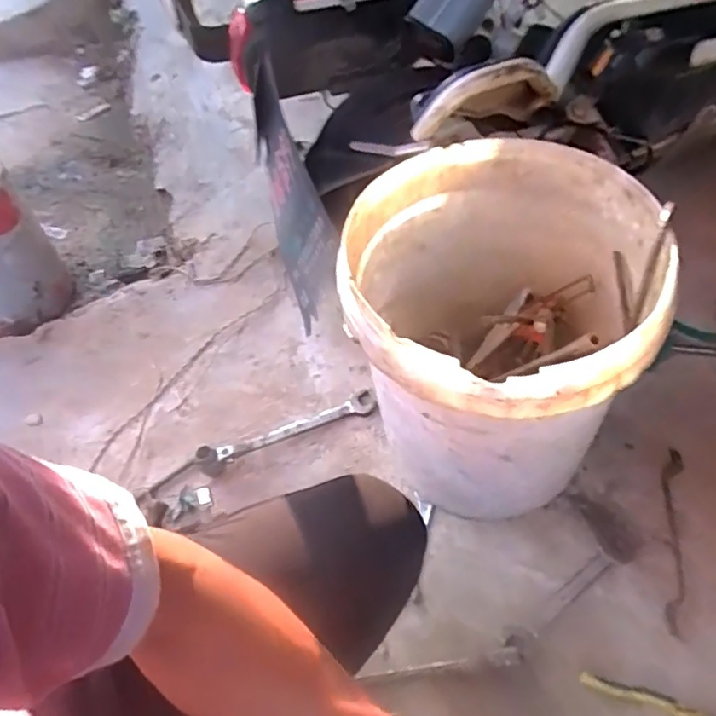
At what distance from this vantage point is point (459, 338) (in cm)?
80.9

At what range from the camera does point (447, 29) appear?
85.5cm

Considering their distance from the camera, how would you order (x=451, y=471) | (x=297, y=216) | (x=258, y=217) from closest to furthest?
(x=451, y=471)
(x=297, y=216)
(x=258, y=217)

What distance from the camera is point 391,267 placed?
720 millimetres

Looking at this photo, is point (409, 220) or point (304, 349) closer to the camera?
point (409, 220)

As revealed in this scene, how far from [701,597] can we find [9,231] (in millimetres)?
1361

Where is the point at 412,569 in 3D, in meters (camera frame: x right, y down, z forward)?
(0.049, 0.192, 0.526)

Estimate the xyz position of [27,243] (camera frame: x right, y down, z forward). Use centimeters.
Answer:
(-74.5, -25.9, 130.9)

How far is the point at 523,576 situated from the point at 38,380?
0.953 meters

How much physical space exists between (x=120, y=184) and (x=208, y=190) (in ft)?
1.884

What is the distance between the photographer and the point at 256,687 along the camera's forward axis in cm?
37.1

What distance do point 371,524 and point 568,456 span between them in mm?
243

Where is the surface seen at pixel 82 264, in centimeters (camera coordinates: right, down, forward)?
(-73.1, -24.7, 153.8)

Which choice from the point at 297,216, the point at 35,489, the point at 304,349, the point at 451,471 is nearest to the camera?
the point at 35,489

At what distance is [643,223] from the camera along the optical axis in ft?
1.837

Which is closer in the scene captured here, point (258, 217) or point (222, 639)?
point (222, 639)

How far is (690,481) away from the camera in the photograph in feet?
2.410

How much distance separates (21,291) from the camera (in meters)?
1.276

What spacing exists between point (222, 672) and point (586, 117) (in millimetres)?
888

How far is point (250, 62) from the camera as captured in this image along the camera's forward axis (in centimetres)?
89.2

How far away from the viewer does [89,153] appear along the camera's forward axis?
200.9 centimetres

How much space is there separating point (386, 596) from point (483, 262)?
1.406 ft

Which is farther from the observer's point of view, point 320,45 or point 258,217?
point 258,217
